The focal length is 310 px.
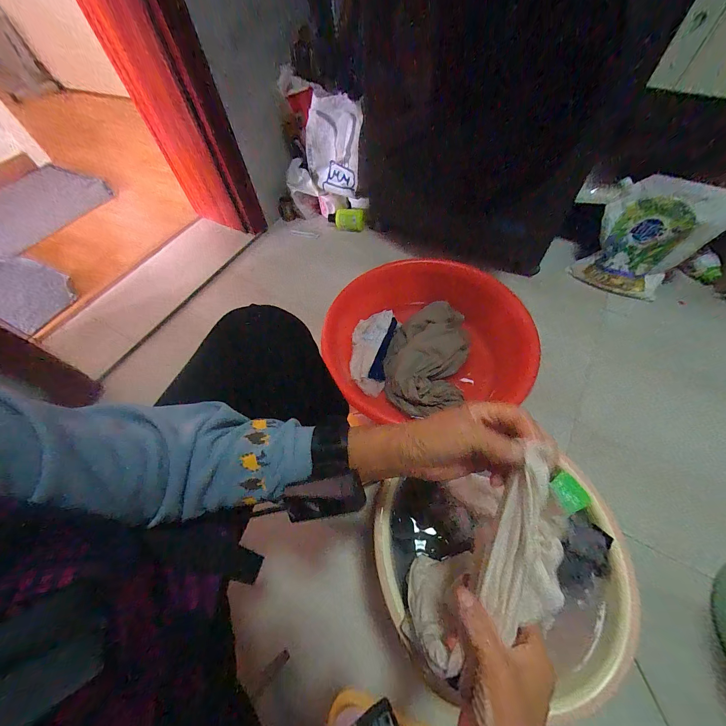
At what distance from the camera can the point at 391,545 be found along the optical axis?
447 mm

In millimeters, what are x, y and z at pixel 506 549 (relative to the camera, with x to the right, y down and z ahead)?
(124, 161, 265)

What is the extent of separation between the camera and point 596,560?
422 mm

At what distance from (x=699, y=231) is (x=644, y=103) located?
346mm

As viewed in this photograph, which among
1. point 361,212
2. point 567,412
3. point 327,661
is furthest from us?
point 361,212

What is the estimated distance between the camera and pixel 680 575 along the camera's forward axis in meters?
0.59

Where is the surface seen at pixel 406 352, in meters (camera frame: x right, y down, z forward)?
(0.116, -0.027, 0.825)

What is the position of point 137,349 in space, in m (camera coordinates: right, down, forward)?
(-0.763, -0.046, 1.043)

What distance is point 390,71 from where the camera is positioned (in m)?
0.70

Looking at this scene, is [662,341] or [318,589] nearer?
[318,589]

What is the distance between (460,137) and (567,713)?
1.11m

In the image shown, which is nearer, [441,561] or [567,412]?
[441,561]

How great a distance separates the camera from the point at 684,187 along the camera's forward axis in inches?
30.01

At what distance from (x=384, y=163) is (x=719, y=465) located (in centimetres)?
117.8

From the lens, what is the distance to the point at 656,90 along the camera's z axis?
0.67m

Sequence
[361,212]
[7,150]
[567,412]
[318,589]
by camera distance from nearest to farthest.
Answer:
[318,589], [567,412], [361,212], [7,150]

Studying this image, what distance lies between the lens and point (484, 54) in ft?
1.88

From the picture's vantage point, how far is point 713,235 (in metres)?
0.78

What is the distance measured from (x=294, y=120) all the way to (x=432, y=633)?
1.34m

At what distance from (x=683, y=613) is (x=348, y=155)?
55.80 inches

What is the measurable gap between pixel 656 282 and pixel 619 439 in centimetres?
50.1

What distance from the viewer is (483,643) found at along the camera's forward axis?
247 millimetres

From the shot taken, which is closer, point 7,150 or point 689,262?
point 689,262
